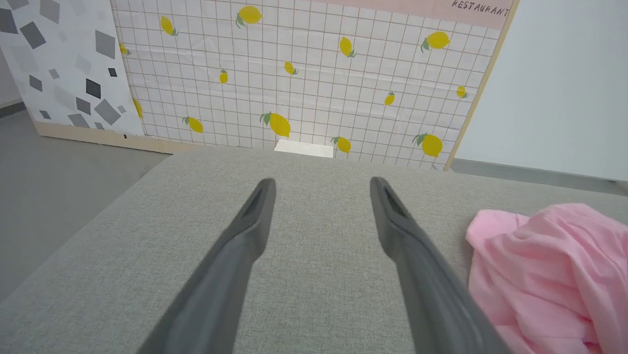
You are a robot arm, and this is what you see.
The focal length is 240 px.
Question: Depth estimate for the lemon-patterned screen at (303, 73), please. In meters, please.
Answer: 0.790 meters

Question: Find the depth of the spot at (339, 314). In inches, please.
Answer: 8.3 inches

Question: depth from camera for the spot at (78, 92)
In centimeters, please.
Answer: 87.8 centimeters

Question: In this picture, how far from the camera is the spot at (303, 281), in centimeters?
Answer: 23.1 centimeters

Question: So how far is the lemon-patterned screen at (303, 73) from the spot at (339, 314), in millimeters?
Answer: 741 millimeters

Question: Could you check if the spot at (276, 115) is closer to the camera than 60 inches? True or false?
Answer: true

